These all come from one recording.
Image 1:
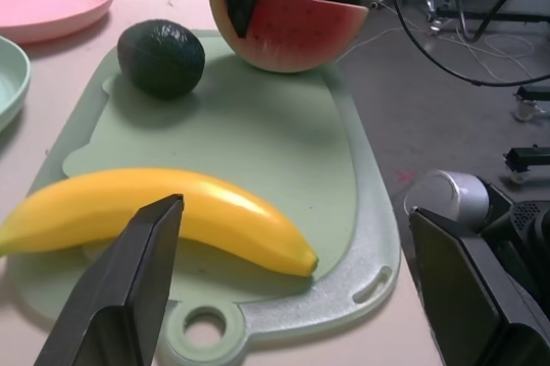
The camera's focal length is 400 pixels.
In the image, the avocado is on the left.
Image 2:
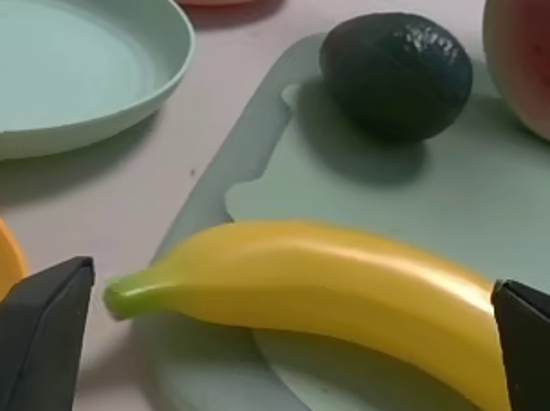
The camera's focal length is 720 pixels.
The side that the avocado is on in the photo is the right.
